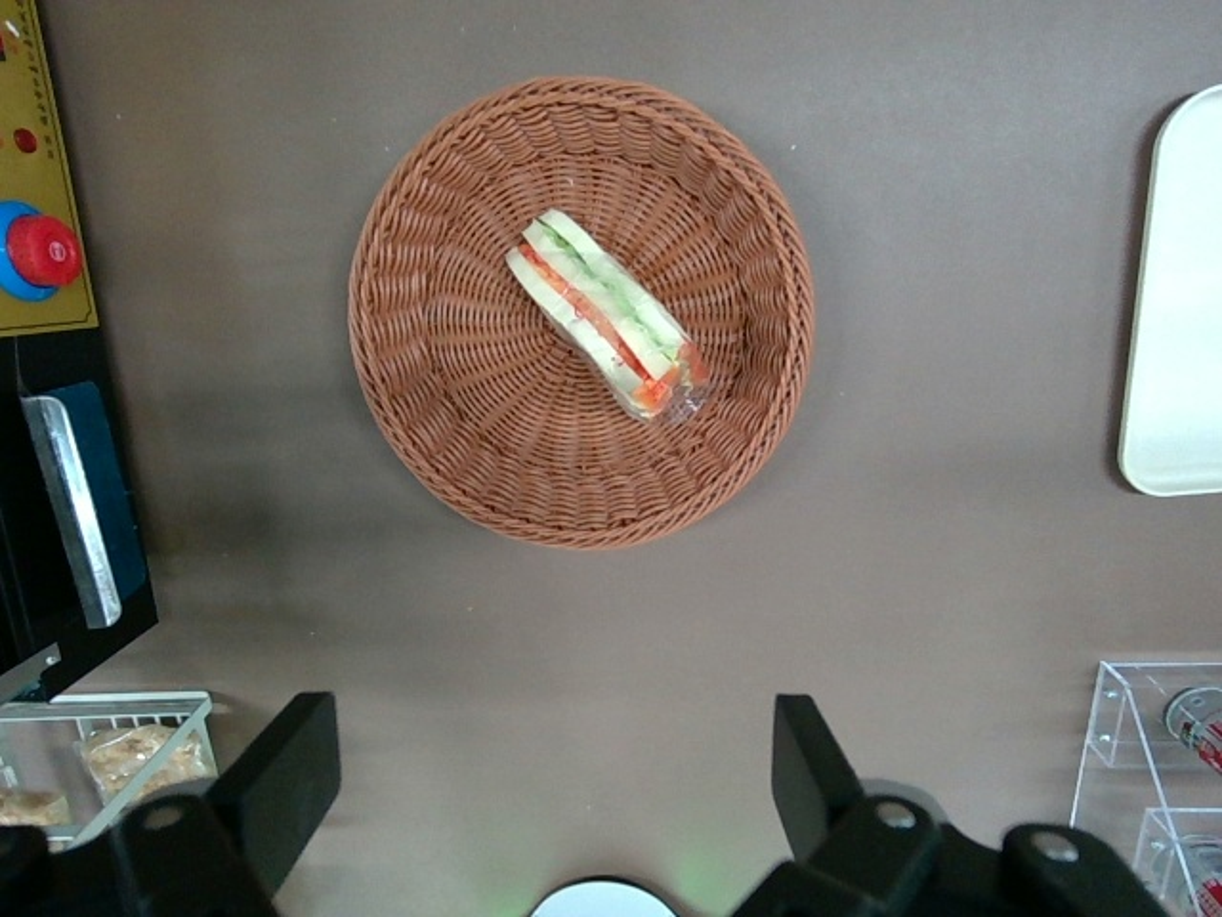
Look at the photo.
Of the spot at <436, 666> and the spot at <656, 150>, the spot at <436, 666> is lower.
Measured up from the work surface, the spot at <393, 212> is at 5 centimetres.
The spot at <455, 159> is 4 centimetres above the work surface.
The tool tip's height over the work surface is 39 centimetres.
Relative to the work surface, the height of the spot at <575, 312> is 9 centimetres.
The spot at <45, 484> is 11 centimetres above the work surface.
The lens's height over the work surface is 53 centimetres.
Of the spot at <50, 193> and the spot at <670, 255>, the spot at <670, 255> is lower.
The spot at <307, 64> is 0 centimetres above the work surface.
